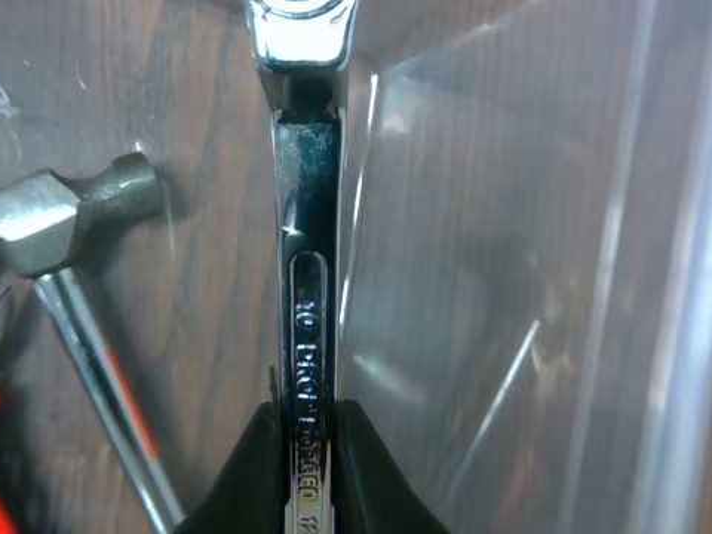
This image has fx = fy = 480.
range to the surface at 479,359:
194 mm.
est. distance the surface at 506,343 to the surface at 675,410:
126 mm.
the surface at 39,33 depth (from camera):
113 mm.
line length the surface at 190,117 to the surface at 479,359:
137 mm.
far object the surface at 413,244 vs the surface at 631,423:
The surface at 631,423.
